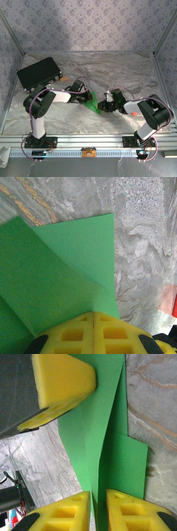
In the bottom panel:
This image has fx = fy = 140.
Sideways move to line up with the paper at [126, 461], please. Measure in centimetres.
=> Estimate: 1.6 cm to the right.
